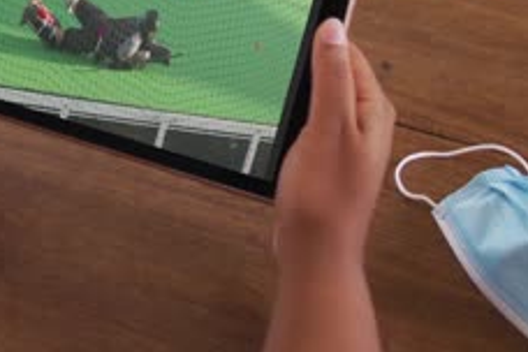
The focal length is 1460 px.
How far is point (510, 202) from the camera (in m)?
0.872
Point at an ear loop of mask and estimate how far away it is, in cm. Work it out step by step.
Location: (450, 154)
Edge pixels: (392, 177), (519, 154)
Size in the image = sqrt((519 - 392)^2 + (177 - 154)^2) = 129 px
True size: about 8.1 cm
Distance = focal length * true size / size in the image = 1460 * 8.1 / 129 = 91.7 cm
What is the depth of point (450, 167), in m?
0.916
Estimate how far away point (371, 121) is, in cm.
86.3
